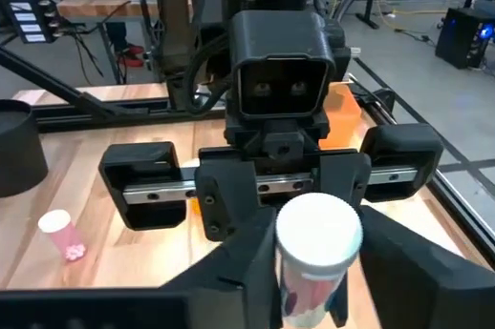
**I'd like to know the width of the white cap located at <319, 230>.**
2.5 centimeters

